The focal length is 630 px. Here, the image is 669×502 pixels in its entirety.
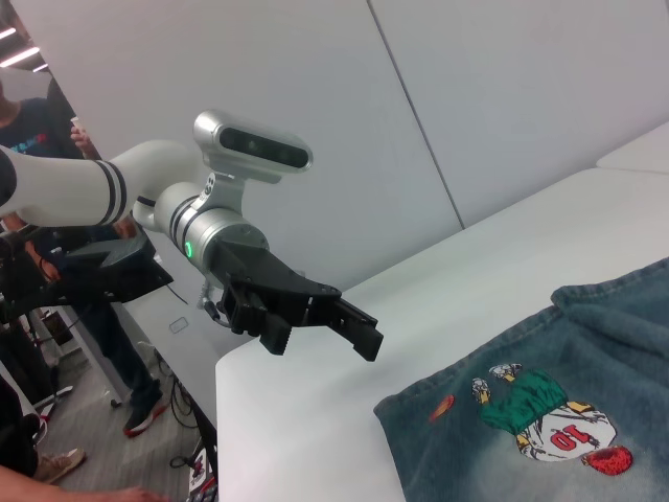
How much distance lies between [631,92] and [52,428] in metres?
2.98

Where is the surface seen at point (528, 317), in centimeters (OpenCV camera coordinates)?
(16.8, 5.8, 57.2)

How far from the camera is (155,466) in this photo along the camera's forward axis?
2191 mm

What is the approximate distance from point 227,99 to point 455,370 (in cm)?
46.7

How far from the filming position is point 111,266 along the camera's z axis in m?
1.68

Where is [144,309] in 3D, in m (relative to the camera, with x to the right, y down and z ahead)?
(-0.545, 0.157, 1.763)

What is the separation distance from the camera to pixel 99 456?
248.8 cm

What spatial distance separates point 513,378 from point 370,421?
0.412 ft

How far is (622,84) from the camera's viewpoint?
3.004 feet

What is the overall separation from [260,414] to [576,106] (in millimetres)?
620

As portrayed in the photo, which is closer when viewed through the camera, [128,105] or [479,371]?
[479,371]

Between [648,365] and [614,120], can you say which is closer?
[648,365]

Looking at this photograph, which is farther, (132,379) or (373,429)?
(132,379)

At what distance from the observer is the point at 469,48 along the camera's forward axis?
2.823ft

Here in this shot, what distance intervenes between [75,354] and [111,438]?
5.408 feet

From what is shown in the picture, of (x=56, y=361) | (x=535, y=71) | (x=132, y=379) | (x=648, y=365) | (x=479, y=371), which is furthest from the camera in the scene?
(x=56, y=361)

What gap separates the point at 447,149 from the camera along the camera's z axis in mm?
889

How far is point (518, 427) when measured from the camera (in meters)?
0.44

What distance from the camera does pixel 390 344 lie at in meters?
0.66

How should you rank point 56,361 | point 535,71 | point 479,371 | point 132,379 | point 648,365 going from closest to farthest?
point 648,365, point 479,371, point 535,71, point 132,379, point 56,361

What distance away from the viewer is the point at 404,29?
837 mm

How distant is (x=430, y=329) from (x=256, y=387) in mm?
210

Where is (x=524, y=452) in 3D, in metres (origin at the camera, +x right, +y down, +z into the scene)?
(0.120, 0.131, 0.418)
